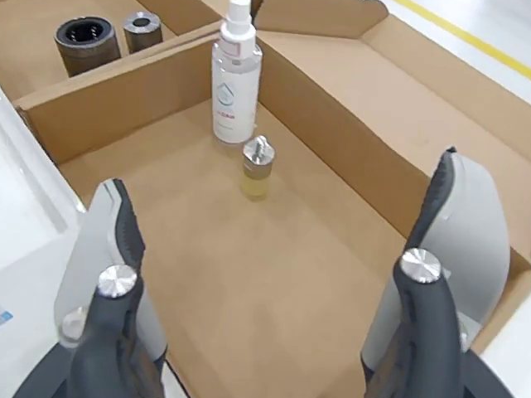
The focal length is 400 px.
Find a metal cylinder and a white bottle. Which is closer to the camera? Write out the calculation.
Metal cylinder: at (86, 42), depth ≈ 33.8 cm
White bottle: at (237, 54), depth ≈ 30.0 cm
Compare the depths: 30.0 < 33.8
Closer: white bottle
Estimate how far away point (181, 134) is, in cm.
37.9
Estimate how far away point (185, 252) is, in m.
0.31
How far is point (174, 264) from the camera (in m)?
0.30
